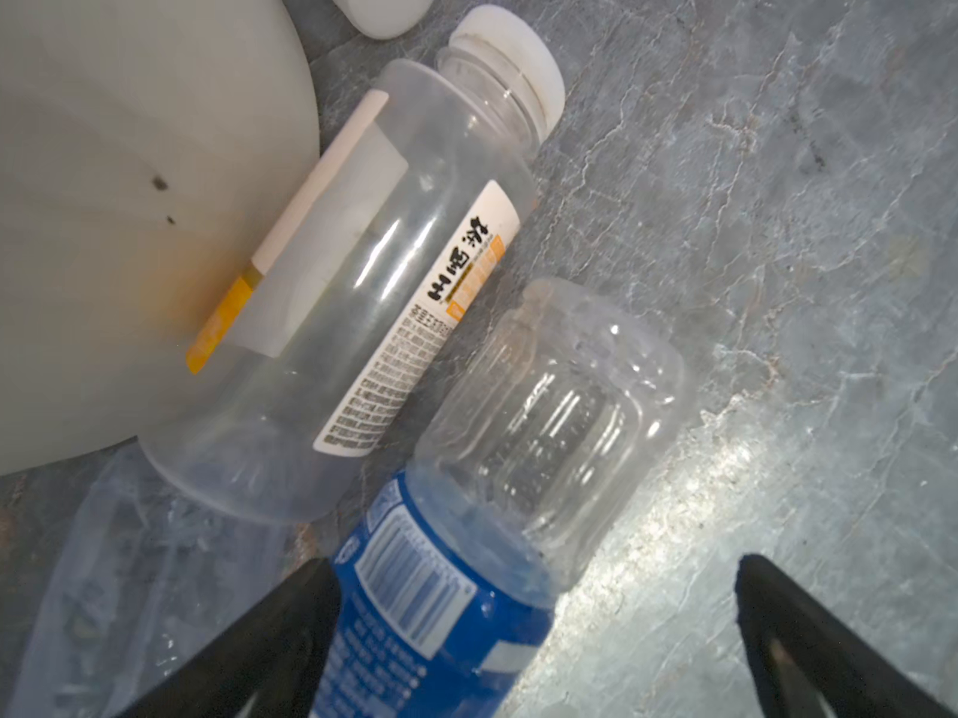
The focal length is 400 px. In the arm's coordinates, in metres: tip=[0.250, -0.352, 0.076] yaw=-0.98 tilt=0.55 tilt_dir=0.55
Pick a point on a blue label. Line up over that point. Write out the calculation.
Blue label: pixel (435, 644)
Where the gripper would land: (525, 568)
Error right in the image: about -0.021 m
Error up in the image: about -0.011 m
Image right, in the arm's axes = (cos(yaw), sin(yaw)) = (cos(-0.98), sin(-0.98)) = (0.557, -0.830)
Image up, in the arm's axes = (-sin(yaw), cos(yaw)) = (0.830, 0.557)
Move = error right * image right + error up * image up = -0.021 * (0.557, -0.830) + (-0.011) * (0.830, 0.557) = (-0.021, 0.011) m
New position = tip + move = (0.250, -0.352) + (-0.021, 0.011) = (0.229, -0.341) m
Length of the move = sqrt((-0.021)^2 + 0.011^2) = 0.024 m
Already lined up (within 0.02 m)? 0.024 >= 0.02, so no
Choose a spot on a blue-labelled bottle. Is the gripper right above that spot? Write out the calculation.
Blue-labelled bottle: pixel (475, 539)
Where the gripper would land: (525, 568)
Error right in the image: about -0.012 m
Error up in the image: about 0.009 m
Image right, in the arm's axes = (cos(yaw), sin(yaw)) = (cos(-0.98), sin(-0.98)) = (0.557, -0.830)
Image up, in the arm's axes = (-sin(yaw), cos(yaw)) = (0.830, 0.557)
Move = error right * image right + error up * image up = -0.012 * (0.557, -0.830) + 0.009 * (0.830, 0.557) = (0.001, 0.015) m
New position = tip + move = (0.250, -0.352) + (0.001, 0.015) = (0.251, -0.337) m
Length of the move = sqrt(0.001^2 + 0.015^2) = 0.015 m
Lined up (within 0.02 m)? 0.015 < 0.02, so yes
